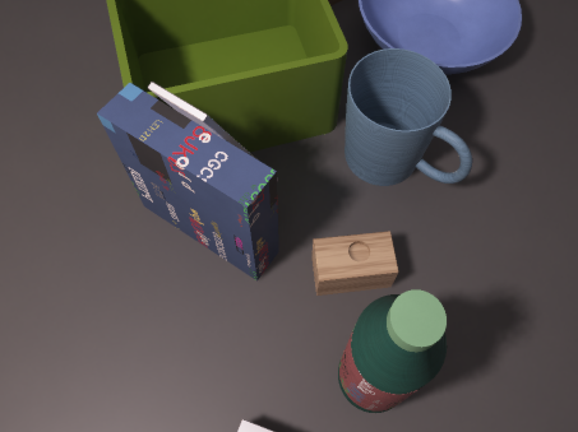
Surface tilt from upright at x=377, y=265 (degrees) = 90
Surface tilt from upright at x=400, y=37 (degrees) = 86
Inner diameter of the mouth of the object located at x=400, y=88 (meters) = 0.082
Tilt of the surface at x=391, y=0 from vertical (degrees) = 47
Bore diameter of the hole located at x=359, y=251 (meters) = 0.018
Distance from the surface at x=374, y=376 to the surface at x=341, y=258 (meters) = 0.134
